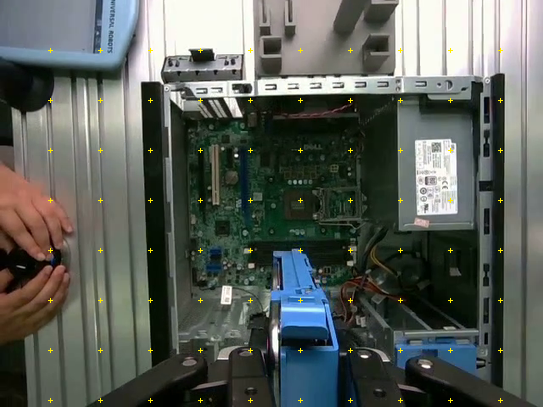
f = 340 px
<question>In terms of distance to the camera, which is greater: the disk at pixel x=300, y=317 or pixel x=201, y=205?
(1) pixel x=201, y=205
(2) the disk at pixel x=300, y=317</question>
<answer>(1) pixel x=201, y=205</answer>
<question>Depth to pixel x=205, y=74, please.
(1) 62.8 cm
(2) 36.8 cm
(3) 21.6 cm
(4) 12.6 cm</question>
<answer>(2) 36.8 cm</answer>
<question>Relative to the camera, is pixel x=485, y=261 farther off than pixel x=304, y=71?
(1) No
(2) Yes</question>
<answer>(1) No</answer>
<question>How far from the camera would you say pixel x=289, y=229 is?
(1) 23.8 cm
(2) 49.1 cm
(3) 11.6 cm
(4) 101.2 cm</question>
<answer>(2) 49.1 cm</answer>
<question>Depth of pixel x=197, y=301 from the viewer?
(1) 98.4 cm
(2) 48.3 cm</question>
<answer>(2) 48.3 cm</answer>
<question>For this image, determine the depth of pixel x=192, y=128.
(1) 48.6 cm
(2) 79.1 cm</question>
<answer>(1) 48.6 cm</answer>
